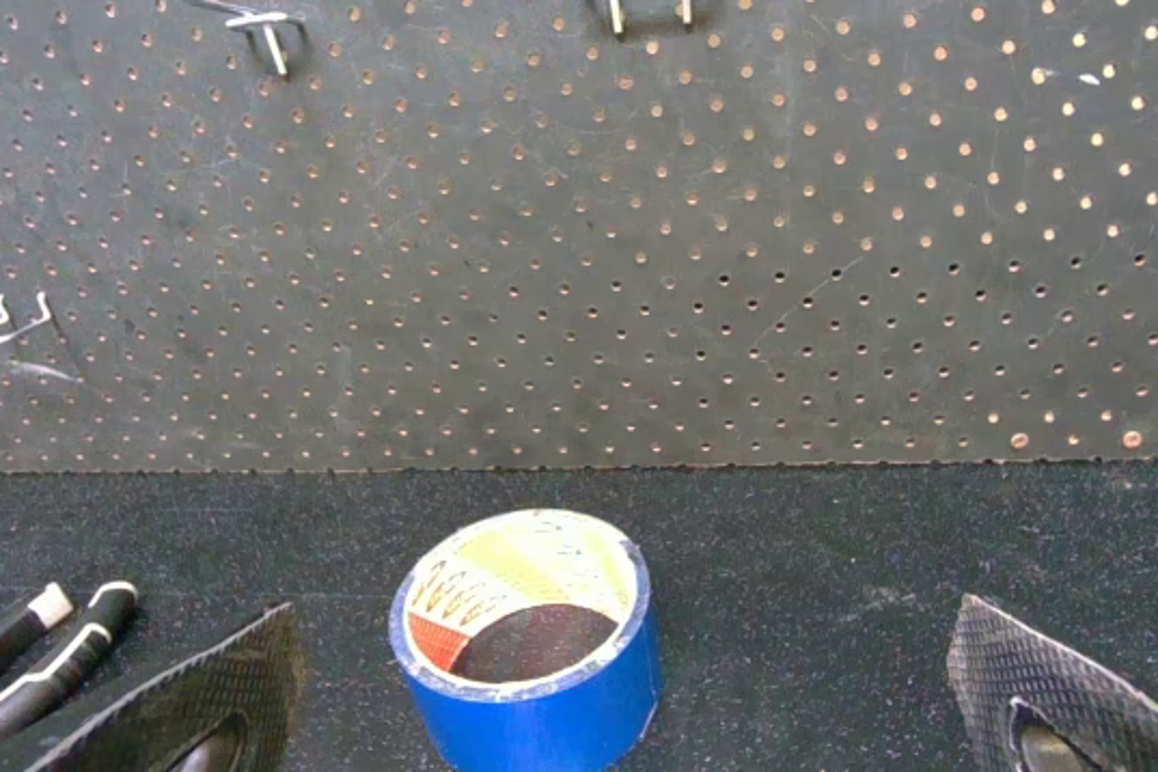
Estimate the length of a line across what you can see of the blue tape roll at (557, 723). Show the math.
Real size ≈ 8.4 cm
Edge pixels: (400, 660), (655, 631)
Size in the image = √((655 - 400)² + (660 - 631)²) = 257 px
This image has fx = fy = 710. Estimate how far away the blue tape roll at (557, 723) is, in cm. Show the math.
Distance = focal length × real size / size in the image = 710 × 8.4 / 257 = 23.2 cm
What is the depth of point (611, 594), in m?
0.283
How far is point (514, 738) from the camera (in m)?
0.218
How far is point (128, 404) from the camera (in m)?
0.414
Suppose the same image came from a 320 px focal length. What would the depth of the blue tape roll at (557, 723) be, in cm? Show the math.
Distance = focal length × real size / size in the image = 320 × 8.4 / 257 = 10.5 cm
